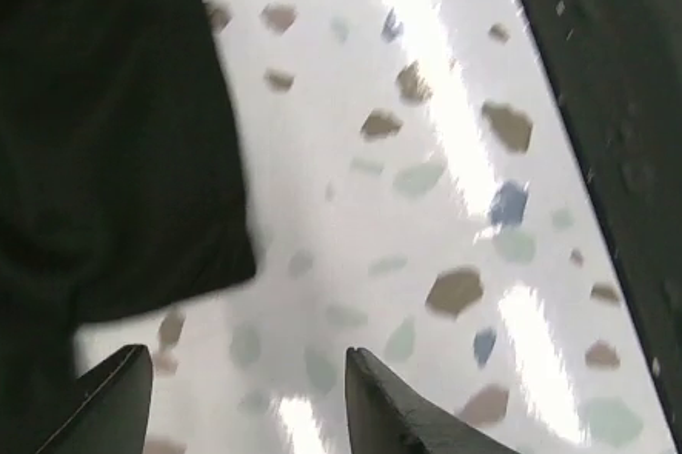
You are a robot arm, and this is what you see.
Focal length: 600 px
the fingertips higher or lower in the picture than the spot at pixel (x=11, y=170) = lower
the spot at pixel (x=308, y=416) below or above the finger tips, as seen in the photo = below
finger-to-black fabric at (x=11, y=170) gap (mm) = 116
